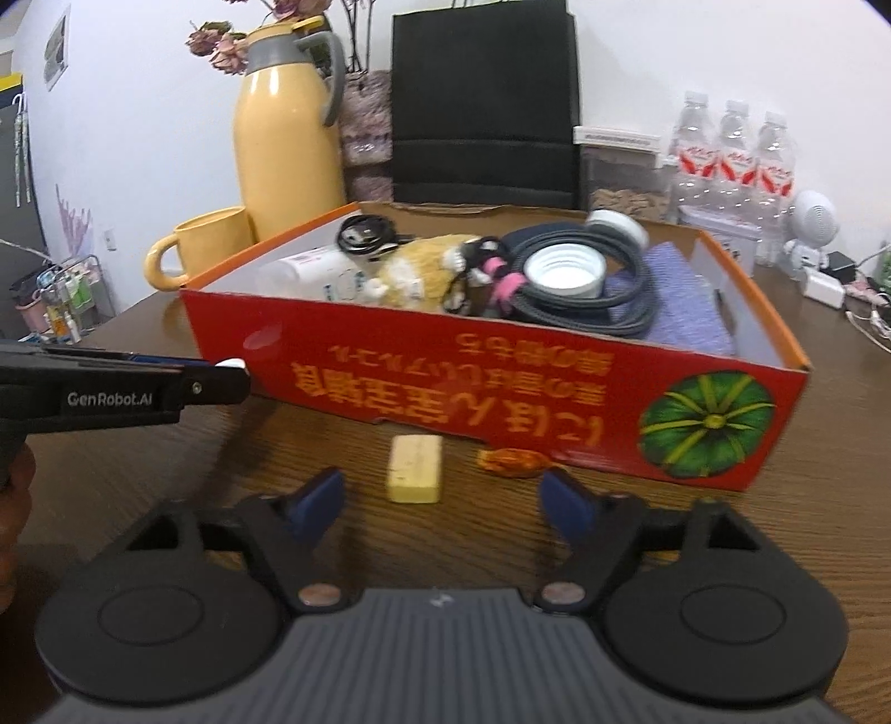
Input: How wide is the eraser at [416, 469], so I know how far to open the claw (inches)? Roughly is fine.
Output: 1
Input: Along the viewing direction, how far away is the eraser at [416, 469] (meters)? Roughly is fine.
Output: 0.17
